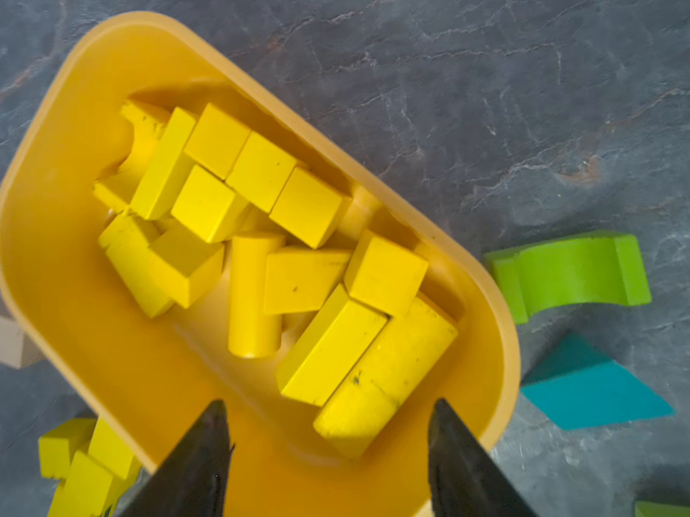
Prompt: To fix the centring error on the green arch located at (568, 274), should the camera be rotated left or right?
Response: right

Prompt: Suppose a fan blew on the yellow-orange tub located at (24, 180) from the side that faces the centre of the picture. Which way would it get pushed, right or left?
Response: left

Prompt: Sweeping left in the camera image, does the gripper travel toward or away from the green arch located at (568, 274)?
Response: away from

